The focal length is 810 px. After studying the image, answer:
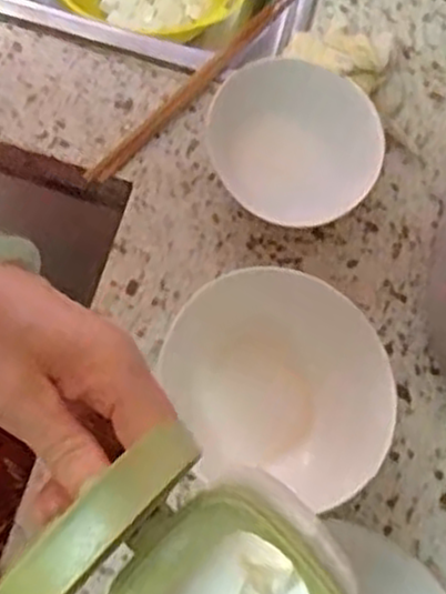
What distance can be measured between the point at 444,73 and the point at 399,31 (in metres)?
0.053

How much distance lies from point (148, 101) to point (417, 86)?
9.18 inches

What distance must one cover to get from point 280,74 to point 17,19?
0.234 meters

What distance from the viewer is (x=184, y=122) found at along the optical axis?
65.6cm

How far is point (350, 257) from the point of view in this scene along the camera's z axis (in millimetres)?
653

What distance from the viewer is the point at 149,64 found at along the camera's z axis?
25.97 inches

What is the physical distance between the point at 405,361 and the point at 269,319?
4.52 inches

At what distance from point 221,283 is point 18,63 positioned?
25.5cm

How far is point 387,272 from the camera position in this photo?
2.142 feet

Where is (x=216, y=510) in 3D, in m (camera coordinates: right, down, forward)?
(-0.004, 0.073, 0.309)

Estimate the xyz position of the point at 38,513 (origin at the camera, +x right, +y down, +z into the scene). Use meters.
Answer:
(-0.126, 0.143, 0.570)

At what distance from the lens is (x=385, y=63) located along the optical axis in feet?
2.191

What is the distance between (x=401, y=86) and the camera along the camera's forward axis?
69.6cm

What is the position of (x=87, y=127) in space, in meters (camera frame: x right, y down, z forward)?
(-0.110, -0.137, 0.640)

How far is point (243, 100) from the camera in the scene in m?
0.612

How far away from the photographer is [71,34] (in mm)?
656

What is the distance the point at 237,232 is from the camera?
643 millimetres

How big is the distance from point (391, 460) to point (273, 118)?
0.837 ft
